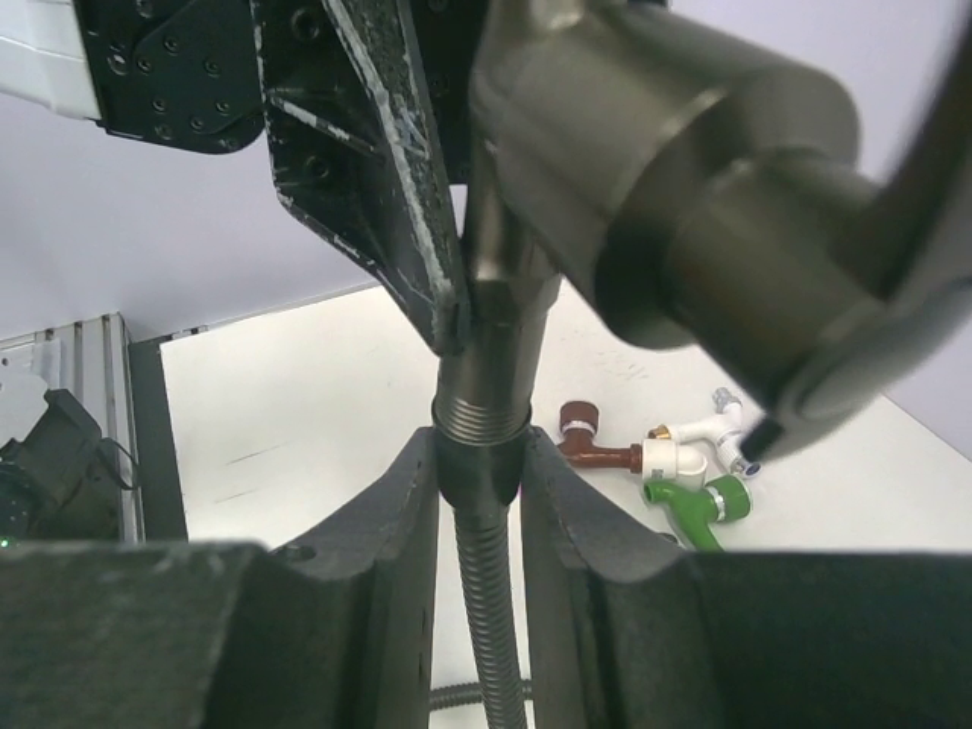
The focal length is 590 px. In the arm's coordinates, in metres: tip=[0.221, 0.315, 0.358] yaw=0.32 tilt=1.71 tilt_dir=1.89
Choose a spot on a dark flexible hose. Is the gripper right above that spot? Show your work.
Dark flexible hose: at (483, 547)
Going straight down, the gripper lands: below the picture
Error right in the picture ~ 0.001 m
Error up in the picture ~ -0.023 m, after correcting for the viewing angle (in raw pixels, the point is above the landing spot)
Picture right, in the arm's axes = (cos(yaw), sin(yaw)) = (cos(0.32), sin(0.32)) = (0.949, 0.315)
Picture up, in the arm's axes = (-sin(yaw), cos(yaw)) = (-0.315, 0.949)
Move = error right * picture right + error up * picture up = 0.001 * (0.949, 0.315) + (-0.023) * (-0.315, 0.949) = (0.008, -0.022) m
Target = tip + move = (0.221, 0.315) + (0.008, -0.022) = (0.229, 0.293) m
Distance to move = sqrt(0.008**2 + (-0.022)**2) = 0.023 m
Lined up (within 0.02 m)? 0.023 >= 0.02, so no
